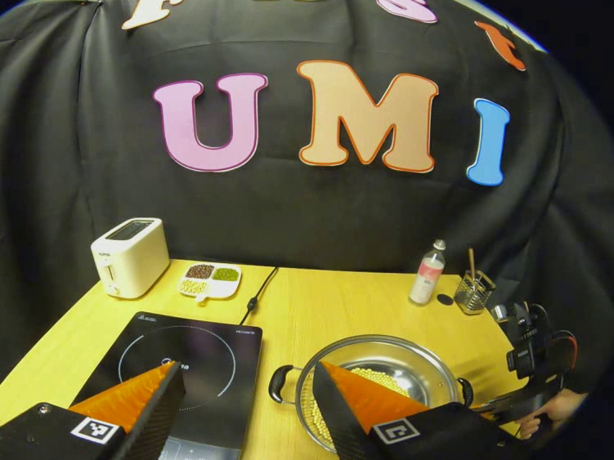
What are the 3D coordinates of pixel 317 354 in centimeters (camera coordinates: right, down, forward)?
(2.4, 20.9, 35.3)

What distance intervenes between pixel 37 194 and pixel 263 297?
78.4cm

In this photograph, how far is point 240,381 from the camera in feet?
1.02

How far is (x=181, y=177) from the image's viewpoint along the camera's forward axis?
0.62 meters

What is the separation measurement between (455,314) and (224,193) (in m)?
0.72

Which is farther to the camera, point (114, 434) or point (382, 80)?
point (382, 80)

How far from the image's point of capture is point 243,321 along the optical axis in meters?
0.47

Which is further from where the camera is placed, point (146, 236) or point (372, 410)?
point (146, 236)

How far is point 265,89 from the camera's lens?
0.53 m

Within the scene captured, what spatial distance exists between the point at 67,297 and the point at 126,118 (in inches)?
28.40

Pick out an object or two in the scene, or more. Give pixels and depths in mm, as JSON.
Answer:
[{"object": "black induction cooktop", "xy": [191, 372], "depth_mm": 307}, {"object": "steel pot", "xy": [379, 363], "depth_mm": 391}, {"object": "white toaster", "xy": [130, 256], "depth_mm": 477}, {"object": "black side handle", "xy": [279, 383], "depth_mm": 296}, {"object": "wooden table", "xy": [314, 297], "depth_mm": 620}]

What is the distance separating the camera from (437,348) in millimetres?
470

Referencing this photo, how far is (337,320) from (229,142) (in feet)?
1.76

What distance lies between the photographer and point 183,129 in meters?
0.57

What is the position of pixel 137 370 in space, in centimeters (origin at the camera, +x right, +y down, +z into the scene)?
(-24.8, 24.3, 28.1)

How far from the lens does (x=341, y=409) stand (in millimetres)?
94

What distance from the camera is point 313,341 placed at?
47.6 centimetres
